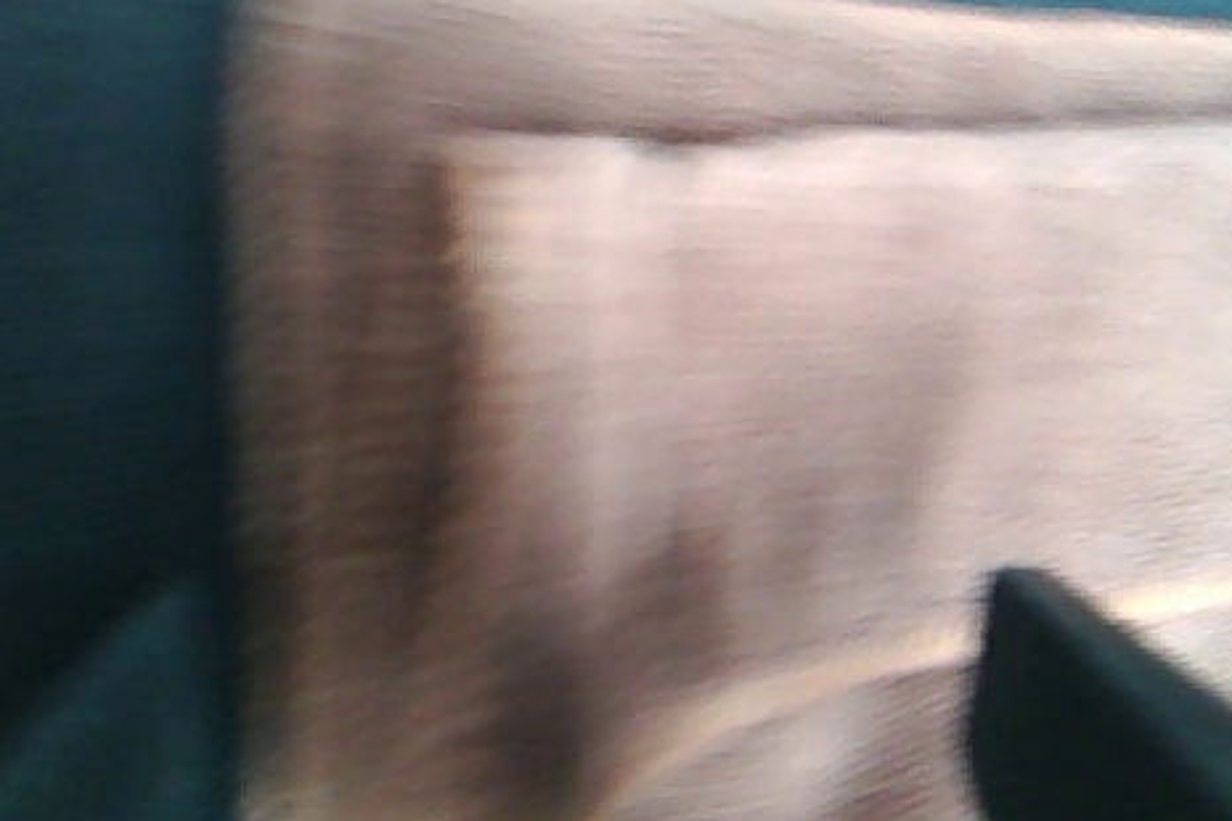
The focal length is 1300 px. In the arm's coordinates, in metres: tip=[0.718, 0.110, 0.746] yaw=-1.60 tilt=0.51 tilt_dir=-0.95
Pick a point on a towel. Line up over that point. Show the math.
Towel: pixel (806, 406)
Going straight down, the gripper lands at: (536, 628)
Error right in the picture ~ 0.033 m
Error up in the picture ~ 0.021 m
Picture right, in the arm's axes = (cos(yaw), sin(yaw)) = (cos(-1.60), sin(-1.60)) = (-0.029, -1.000)
Picture up, in the arm's axes = (-sin(yaw), cos(yaw)) = (1.000, -0.029)
Move = error right * picture right + error up * picture up = 0.033 * (-0.029, -1.000) + 0.021 * (1.000, -0.029) = (0.020, -0.034) m
Goal = tip + move = (0.718, 0.110) + (0.020, -0.034) = (0.738, 0.076) m
Length of the move = sqrt(0.020**2 + (-0.034)**2) = 0.039 m
Already lined up (within 0.02 m)? 0.039 >= 0.02, so no
